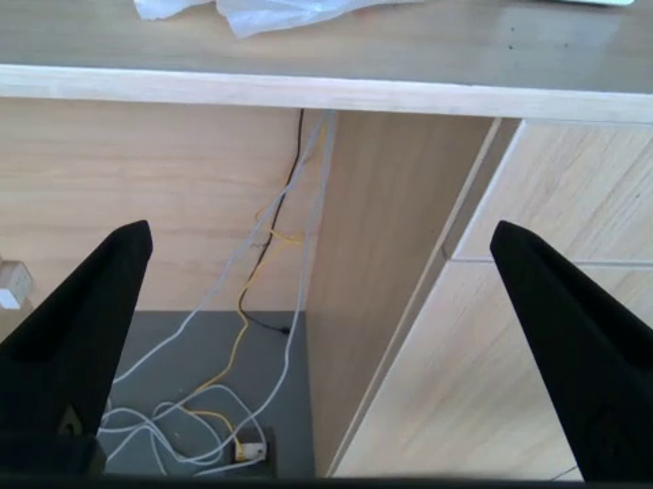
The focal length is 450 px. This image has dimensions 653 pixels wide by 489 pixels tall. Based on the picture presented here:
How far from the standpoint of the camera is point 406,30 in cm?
28.2

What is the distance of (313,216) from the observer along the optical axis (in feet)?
3.151

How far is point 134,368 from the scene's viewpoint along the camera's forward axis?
3.486 feet

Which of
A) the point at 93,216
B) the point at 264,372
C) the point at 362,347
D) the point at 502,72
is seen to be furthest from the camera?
the point at 264,372

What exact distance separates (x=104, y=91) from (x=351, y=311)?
1.633 ft

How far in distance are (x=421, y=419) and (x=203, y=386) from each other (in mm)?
630

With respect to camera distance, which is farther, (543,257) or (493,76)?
(493,76)

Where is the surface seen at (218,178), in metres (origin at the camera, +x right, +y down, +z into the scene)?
(-0.219, -0.130, 0.883)

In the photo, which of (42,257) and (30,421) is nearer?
(30,421)

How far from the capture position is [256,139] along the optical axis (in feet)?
2.694

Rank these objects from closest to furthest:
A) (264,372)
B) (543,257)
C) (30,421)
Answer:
(30,421) → (543,257) → (264,372)

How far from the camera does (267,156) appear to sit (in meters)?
0.851

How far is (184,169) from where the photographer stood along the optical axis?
860 millimetres

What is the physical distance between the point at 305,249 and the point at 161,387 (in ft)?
1.589

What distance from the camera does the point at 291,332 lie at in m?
1.173

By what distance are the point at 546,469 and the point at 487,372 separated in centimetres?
46.0

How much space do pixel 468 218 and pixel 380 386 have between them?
265mm

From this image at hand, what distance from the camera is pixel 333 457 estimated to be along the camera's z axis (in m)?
0.783

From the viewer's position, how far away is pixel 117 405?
1.012 m

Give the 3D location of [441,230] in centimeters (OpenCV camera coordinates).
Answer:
(9.2, -1.1, 37.2)

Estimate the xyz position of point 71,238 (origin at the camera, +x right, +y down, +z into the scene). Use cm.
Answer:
(-57.9, -1.3, 96.7)

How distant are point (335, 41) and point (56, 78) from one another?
158 mm
